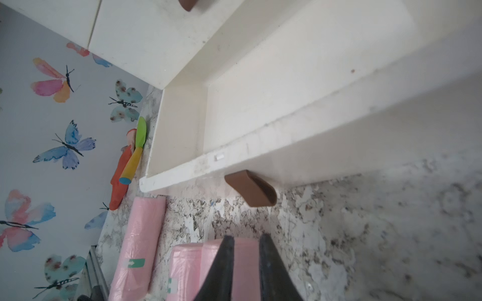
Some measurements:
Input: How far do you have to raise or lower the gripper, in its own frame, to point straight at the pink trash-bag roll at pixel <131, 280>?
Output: down 16.5 cm
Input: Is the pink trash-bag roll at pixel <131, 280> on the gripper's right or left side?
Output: left
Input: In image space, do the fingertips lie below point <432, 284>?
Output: no
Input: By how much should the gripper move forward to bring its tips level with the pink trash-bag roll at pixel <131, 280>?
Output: 6.8 cm
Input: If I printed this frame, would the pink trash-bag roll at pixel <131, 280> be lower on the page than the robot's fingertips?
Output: yes
